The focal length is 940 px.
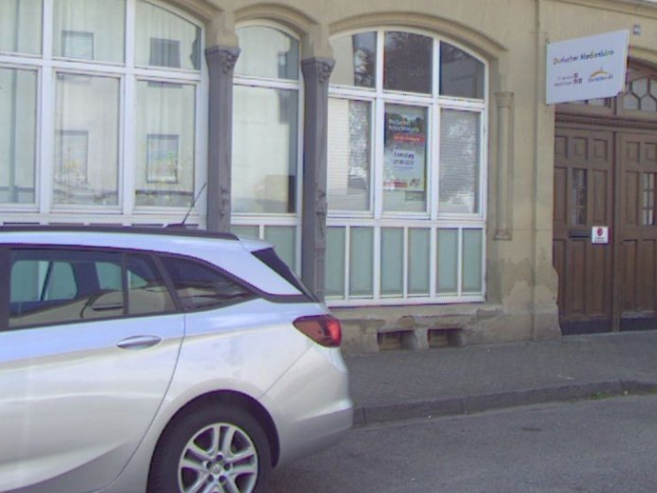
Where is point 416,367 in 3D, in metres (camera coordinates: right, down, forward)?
(0.80, 1.07, 8.84)

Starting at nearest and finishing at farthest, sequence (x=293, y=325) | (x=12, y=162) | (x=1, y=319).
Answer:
1. (x=1, y=319)
2. (x=293, y=325)
3. (x=12, y=162)

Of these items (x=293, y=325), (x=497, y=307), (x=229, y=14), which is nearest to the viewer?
(x=293, y=325)

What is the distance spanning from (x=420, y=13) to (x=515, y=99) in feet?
5.47

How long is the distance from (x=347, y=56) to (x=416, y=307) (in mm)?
4035

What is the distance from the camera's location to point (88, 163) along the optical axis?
9.05 meters

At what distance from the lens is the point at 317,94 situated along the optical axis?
9.85 metres

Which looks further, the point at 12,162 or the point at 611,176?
the point at 611,176

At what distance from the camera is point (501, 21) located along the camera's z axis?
36.9ft

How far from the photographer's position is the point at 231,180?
10027mm

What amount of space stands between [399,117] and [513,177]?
65.4 inches

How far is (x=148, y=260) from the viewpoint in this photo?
4.61m

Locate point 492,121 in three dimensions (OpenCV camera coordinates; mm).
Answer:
(1934, -1454, 11401)

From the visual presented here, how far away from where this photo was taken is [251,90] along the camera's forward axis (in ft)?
33.1

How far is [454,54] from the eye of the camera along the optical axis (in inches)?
498

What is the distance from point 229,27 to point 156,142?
1350 millimetres

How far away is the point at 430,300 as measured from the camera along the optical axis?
1078 centimetres

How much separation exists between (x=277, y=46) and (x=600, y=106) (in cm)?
476

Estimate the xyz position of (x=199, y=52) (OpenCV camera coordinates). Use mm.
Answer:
(-1312, -1878, 9285)

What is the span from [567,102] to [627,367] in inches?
160

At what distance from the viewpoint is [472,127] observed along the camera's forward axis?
1152 cm

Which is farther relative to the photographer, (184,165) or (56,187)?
(184,165)

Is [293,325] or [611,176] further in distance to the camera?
[611,176]
